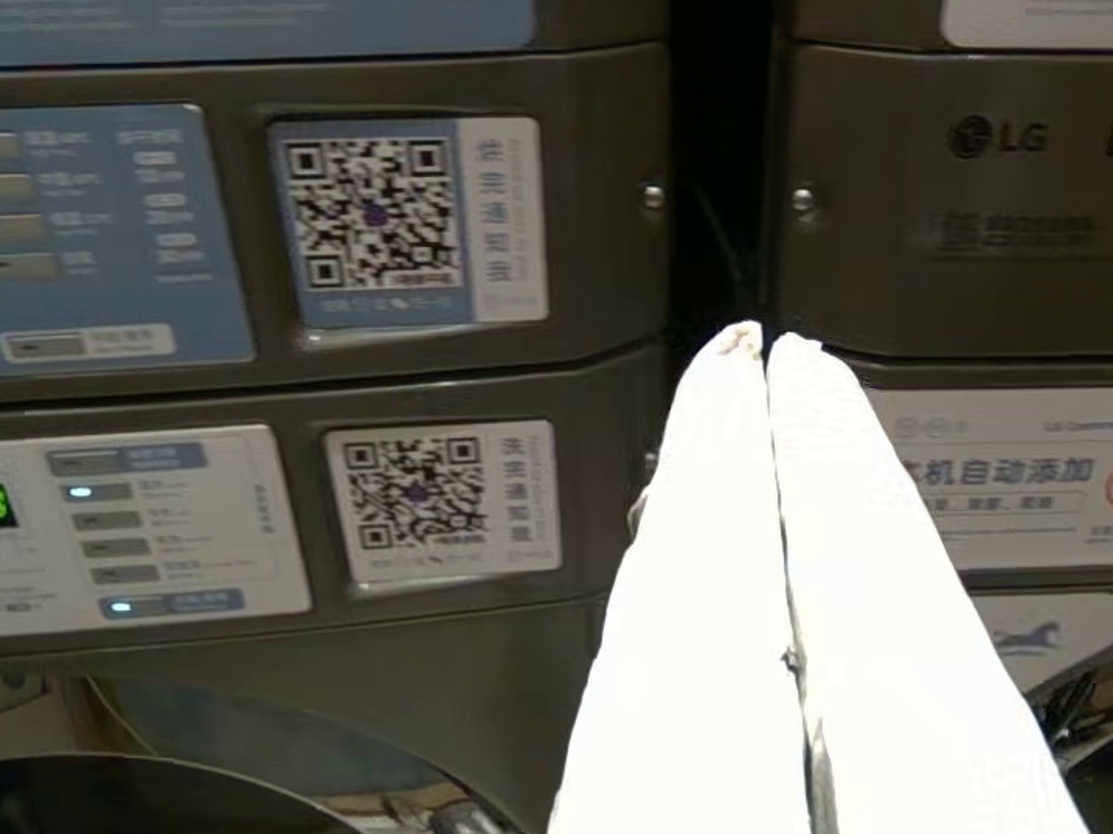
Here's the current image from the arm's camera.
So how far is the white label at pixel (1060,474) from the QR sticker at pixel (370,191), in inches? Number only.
13.3
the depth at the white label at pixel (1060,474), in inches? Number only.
19.3
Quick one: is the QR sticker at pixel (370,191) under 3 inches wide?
yes
